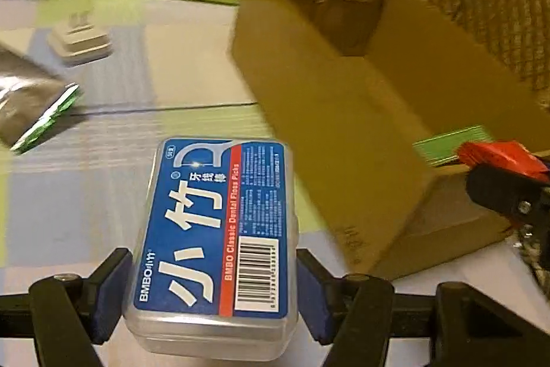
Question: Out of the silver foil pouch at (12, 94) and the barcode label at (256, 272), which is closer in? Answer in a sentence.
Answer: Of the barcode label at (256, 272) and the silver foil pouch at (12, 94), the one nearer the lens is the barcode label.

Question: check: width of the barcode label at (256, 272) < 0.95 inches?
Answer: Yep.

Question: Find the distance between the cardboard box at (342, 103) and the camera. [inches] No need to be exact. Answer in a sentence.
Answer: From the viewpoint of this photo, the cardboard box at (342, 103) is 12 inches away.

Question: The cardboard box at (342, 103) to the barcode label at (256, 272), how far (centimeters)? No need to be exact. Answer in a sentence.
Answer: Between the cardboard box at (342, 103) and the barcode label at (256, 272), the distance is 21 centimeters.

